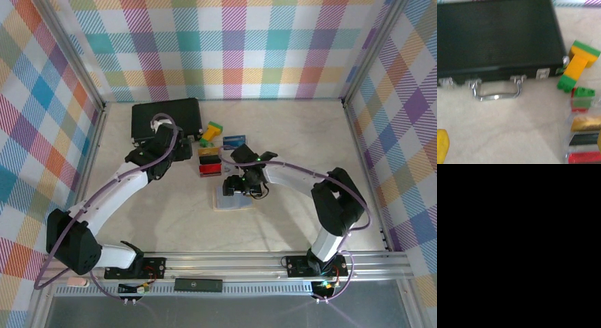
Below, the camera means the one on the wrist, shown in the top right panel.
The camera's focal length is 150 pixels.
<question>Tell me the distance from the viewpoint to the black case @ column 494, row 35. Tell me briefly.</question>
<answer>About 0.312 m from the camera.</answer>
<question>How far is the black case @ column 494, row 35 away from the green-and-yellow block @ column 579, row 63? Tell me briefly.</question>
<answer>Roughly 0.191 m in a straight line.</answer>
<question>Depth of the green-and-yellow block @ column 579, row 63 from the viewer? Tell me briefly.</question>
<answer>Depth: 0.318 m.</answer>
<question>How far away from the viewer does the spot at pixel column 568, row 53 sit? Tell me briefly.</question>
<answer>The spot at pixel column 568, row 53 sits about 0.352 m away.</answer>
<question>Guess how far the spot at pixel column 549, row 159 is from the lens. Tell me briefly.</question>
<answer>It's roughly 0.273 m from the lens.</answer>
